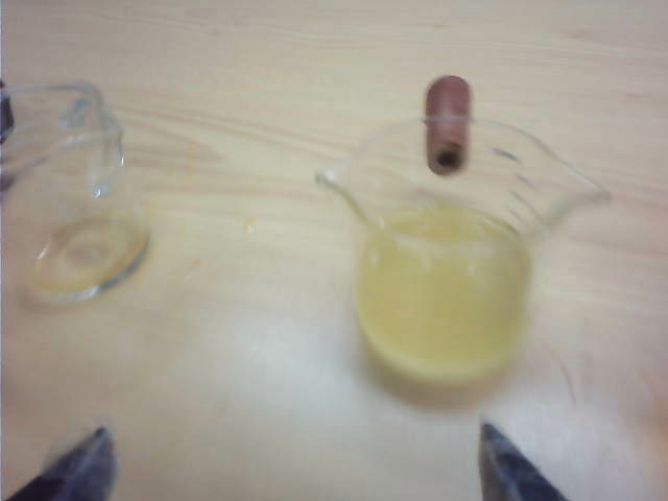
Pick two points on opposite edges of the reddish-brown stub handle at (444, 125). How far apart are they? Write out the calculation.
True span ≈ 1.5 cm
Endpoints: (427, 125), (467, 125)
Apparent span = 467 − 427 = 40 px
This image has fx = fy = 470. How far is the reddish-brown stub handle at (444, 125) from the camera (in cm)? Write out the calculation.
Distance = focal length × true span ÷ apparent span = 470 × 1.5 ÷ 40 = 17.6 cm
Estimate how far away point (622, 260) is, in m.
0.17
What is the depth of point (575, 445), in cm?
12.9
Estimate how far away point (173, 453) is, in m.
0.13
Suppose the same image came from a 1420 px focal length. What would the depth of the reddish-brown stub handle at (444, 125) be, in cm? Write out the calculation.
Distance = focal length × true span ÷ apparent span = 1420 × 1.5 ÷ 40 = 53.2 cm
